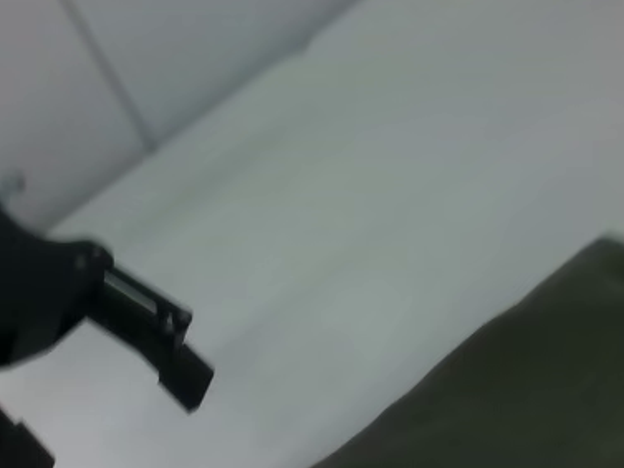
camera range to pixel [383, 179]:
65 centimeters.
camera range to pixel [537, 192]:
56 centimeters.
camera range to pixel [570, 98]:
62 centimeters.
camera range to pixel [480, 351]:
47 centimeters.
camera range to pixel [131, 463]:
53 centimeters.
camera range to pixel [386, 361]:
50 centimeters.
